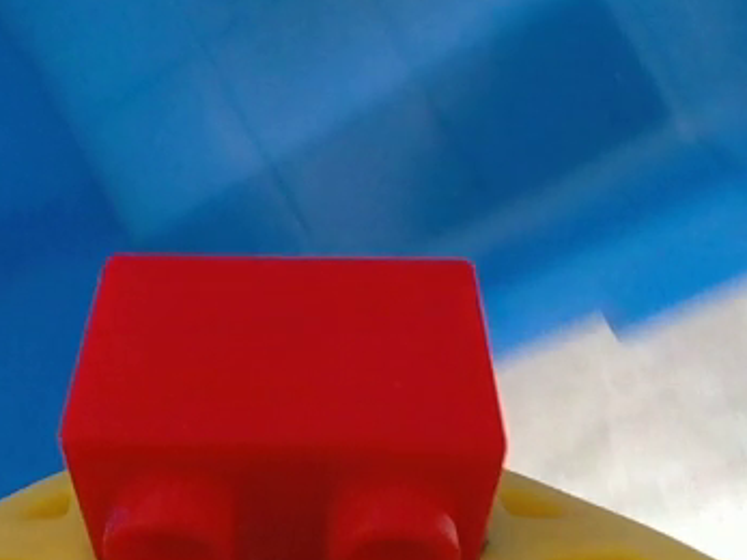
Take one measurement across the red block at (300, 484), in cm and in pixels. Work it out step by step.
Real size: about 3.0 cm
Opposite edges: (74, 484), (496, 484)
Size in the image = 496 - 74 = 422 px
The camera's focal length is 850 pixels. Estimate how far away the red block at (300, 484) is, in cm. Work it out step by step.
Distance from the camera = focal length * real size / size in the image = 850 * 3.0 / 422 = 6.0 cm
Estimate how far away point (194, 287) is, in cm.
6.9
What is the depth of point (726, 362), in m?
0.183
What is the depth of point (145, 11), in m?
0.206
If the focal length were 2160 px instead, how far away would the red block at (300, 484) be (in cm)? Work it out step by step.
Distance from the camera = focal length * real size / size in the image = 2160 * 3.0 / 422 = 15.4 cm
